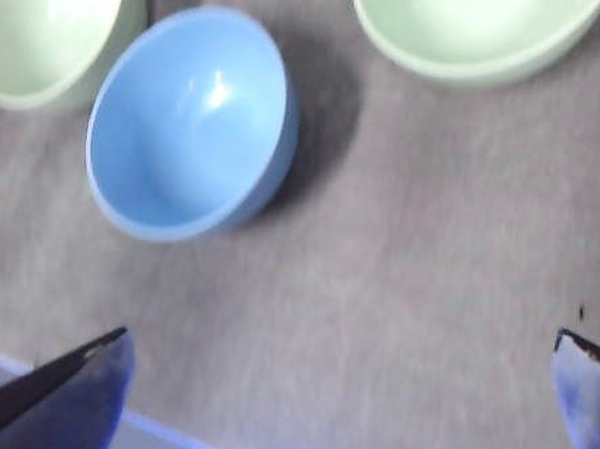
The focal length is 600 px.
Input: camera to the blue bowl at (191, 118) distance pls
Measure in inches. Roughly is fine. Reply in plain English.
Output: The blue bowl at (191, 118) sits 16 in from the camera.
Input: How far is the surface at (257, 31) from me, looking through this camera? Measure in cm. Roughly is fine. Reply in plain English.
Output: Looking through the camera, the surface at (257, 31) is about 35 cm away.
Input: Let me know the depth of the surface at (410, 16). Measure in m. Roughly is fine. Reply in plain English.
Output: Measured from the camera, the surface at (410, 16) is 0.36 m away.
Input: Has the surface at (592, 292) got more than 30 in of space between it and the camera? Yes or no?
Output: No
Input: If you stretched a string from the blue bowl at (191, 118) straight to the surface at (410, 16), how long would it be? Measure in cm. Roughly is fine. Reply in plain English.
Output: The actual distance between the blue bowl at (191, 118) and the surface at (410, 16) is close to 16 cm.
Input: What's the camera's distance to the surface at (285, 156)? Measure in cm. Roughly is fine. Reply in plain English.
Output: The depth of the surface at (285, 156) is 35 cm.
